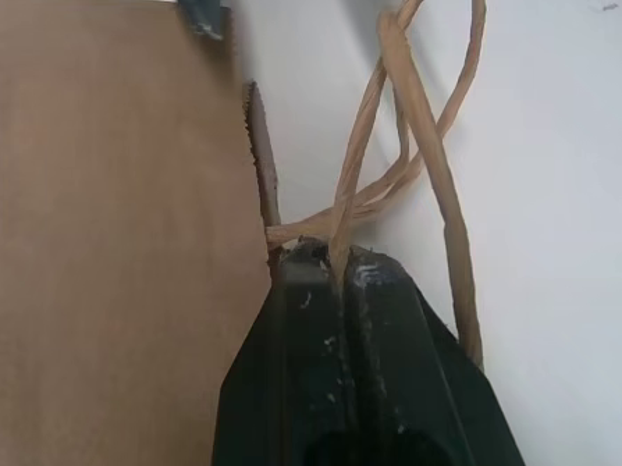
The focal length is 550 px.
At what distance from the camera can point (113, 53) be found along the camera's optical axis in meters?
0.11

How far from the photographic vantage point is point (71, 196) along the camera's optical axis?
10.0 cm

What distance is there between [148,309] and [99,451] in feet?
0.08

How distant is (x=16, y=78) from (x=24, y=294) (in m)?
0.04

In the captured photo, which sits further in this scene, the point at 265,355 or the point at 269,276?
the point at 269,276

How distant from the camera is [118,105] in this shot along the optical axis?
0.351 ft

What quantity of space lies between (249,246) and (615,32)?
0.441ft

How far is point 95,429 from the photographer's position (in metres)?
0.08

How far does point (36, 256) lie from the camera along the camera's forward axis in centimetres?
9.4

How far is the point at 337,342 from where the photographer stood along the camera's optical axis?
0.07m

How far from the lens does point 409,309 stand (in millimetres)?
71

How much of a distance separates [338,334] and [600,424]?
0.315ft

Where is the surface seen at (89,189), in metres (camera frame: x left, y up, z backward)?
(0.041, 0.008, -0.101)

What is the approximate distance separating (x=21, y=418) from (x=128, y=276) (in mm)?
27

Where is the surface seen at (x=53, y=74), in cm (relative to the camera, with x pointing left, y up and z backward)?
(5.1, 3.2, -10.7)

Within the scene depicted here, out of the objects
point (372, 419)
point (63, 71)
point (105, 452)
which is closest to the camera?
point (372, 419)

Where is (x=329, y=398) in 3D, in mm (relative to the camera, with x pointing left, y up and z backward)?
(-2, -18, -61)

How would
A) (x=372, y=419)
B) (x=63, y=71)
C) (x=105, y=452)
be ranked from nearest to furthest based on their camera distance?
(x=372, y=419) → (x=105, y=452) → (x=63, y=71)

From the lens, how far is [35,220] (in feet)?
0.32

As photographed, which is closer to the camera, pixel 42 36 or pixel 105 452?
pixel 105 452

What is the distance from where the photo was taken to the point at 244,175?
0.11m

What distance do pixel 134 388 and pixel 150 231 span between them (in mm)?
28
